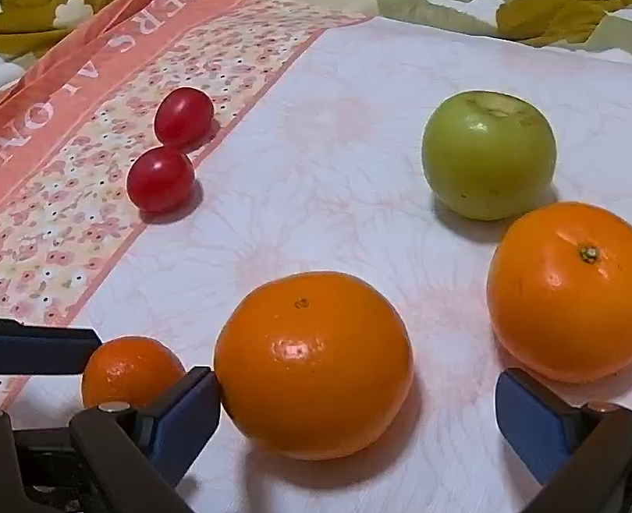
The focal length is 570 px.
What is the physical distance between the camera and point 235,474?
178 millimetres

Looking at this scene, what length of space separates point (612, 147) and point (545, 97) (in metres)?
0.048

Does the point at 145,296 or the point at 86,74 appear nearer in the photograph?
the point at 145,296

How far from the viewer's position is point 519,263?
0.165 meters

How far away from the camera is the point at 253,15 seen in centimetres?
42.2

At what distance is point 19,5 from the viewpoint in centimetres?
85.4

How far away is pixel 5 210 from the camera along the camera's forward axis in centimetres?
30.1

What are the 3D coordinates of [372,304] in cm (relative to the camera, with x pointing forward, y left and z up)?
(16.3, -1.6, -1.3)

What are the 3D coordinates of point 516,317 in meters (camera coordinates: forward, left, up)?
(0.165, -0.059, -0.018)

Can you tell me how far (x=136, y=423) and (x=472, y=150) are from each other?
14.9cm

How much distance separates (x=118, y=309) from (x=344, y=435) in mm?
126

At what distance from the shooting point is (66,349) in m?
0.181

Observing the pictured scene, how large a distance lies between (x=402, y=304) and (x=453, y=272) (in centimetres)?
2.3

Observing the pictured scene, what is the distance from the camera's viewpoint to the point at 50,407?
209mm

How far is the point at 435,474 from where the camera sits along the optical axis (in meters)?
0.165

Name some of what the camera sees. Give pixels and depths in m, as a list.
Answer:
- large glossy orange (315, 365): 0.150 m

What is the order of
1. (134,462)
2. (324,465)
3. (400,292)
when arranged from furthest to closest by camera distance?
(400,292)
(324,465)
(134,462)

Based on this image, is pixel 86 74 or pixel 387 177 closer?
pixel 387 177
